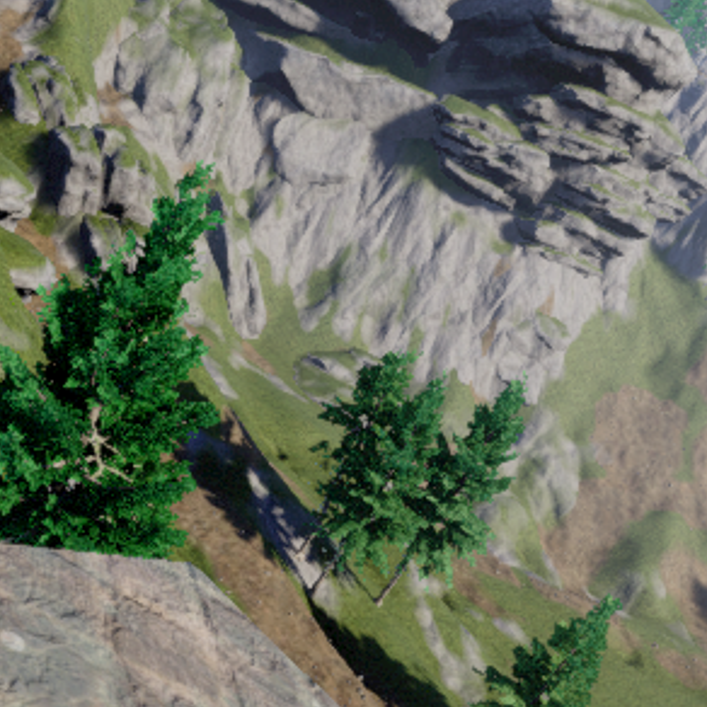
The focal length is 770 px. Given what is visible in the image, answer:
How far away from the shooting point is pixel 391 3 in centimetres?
7954

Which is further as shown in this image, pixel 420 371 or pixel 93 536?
pixel 420 371

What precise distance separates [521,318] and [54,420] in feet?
252

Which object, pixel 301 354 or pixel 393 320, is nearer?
pixel 301 354

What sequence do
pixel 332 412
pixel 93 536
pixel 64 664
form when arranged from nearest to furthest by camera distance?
pixel 64 664, pixel 93 536, pixel 332 412

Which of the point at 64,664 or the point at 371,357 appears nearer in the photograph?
the point at 64,664

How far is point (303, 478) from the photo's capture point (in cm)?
5640

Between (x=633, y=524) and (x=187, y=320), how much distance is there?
156 ft

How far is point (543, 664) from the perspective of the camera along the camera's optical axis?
119 feet

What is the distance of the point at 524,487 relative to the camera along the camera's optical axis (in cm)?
7921

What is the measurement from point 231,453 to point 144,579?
42.6 m

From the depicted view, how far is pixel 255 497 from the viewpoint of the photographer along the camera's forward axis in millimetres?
42524

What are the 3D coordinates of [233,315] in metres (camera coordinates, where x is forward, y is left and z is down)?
(70.93, 11.46, -3.48)

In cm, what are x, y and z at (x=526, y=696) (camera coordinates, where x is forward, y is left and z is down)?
(3569, -719, 1499)

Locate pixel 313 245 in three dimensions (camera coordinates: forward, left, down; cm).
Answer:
(8066, 468, -1110)

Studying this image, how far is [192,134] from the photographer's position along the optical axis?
7065cm

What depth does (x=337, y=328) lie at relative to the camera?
78151 mm

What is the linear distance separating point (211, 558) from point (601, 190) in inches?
2516

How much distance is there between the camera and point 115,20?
7009 cm

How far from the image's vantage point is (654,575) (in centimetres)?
7763

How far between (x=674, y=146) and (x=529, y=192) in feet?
50.1

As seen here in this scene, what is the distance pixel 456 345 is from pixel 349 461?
145 ft

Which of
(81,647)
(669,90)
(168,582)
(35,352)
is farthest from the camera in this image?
(669,90)
